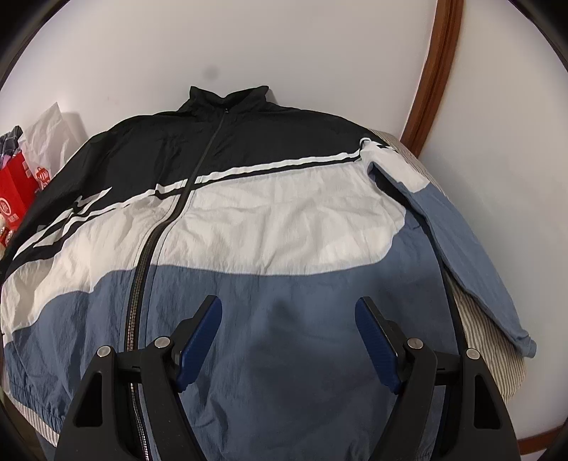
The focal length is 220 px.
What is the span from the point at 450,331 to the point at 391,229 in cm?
13.6

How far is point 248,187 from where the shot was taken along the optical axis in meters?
0.259

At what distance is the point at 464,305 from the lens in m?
0.185

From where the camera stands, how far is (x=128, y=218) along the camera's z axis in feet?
0.597

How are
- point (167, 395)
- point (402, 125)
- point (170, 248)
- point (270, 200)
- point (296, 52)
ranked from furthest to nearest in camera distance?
point (402, 125) → point (296, 52) → point (270, 200) → point (170, 248) → point (167, 395)

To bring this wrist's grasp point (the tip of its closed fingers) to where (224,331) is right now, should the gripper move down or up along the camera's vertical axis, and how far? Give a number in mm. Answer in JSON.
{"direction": "down", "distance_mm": 30}

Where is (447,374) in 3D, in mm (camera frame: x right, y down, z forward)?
(56, 48, 53)

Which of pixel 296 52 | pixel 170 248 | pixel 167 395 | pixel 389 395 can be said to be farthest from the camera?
pixel 296 52

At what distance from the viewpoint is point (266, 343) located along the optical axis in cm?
14.6

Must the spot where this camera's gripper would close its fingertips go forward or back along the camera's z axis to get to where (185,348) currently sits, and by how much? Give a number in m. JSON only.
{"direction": "back", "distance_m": 0.063}

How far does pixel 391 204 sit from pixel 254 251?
0.629 feet

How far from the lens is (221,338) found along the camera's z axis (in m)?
0.142

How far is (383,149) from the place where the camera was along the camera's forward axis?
1.156 feet

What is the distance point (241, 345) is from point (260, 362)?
1.8 cm

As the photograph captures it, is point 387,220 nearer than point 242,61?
Yes

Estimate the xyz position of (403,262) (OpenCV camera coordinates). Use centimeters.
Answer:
(11.2, 2.1, 19.9)

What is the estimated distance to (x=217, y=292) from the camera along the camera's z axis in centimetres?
16.2

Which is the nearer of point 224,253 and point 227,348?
point 227,348

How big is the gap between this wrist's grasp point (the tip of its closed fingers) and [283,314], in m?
0.041

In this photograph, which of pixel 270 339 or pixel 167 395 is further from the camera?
pixel 270 339

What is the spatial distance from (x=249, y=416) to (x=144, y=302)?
0.108m

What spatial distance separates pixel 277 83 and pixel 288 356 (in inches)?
21.04

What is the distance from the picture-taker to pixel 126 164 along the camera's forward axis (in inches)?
10.57

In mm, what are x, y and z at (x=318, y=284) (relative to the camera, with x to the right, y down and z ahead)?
(23, 38, 186)

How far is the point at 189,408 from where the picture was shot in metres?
0.100

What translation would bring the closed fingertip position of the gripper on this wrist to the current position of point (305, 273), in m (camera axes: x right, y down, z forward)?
(0.012, -0.008, 0.062)

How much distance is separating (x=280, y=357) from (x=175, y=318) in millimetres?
79
